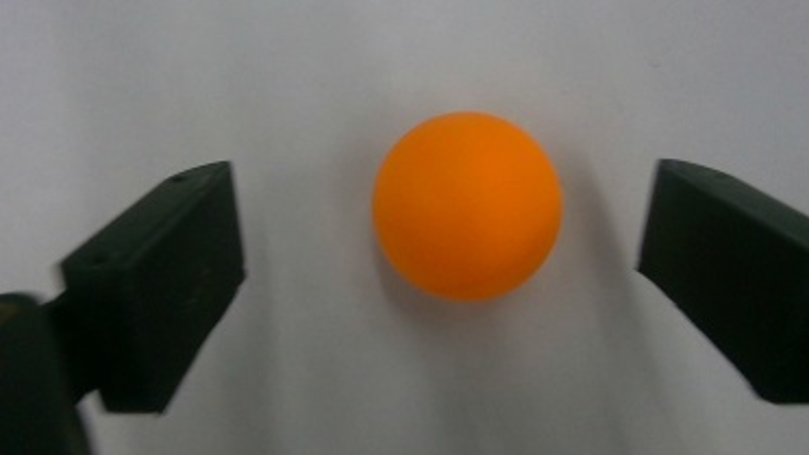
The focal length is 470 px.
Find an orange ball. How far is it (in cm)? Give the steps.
Position in the image: (468, 203)
Edge pixels: (372, 206), (562, 206)
Apparent span = 562 − 372 = 190 px
Actual span ≈ 3.8 cm
Distance from the camera = focal length × actual span / apparent span = 470 × 3.8 / 190 = 9.4 cm
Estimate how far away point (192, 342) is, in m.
0.08
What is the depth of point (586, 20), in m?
0.12
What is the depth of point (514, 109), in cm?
12.4
